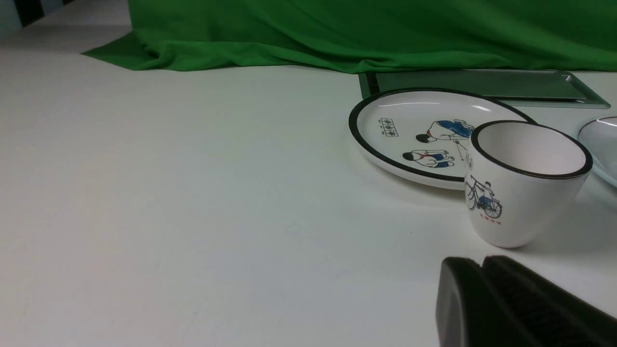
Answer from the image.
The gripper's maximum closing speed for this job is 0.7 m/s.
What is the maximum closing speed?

The maximum closing speed is 0.7 m/s.

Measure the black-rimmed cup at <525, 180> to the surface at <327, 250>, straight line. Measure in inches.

5.5 in

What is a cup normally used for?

A cup is normally used for holding drinks.

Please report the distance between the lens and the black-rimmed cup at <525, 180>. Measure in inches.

10.6 in

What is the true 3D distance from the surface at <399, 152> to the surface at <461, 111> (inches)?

4.6 in

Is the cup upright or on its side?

The cup is upright.

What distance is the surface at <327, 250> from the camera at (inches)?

12.6 in

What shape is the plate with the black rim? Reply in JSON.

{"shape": "round"}

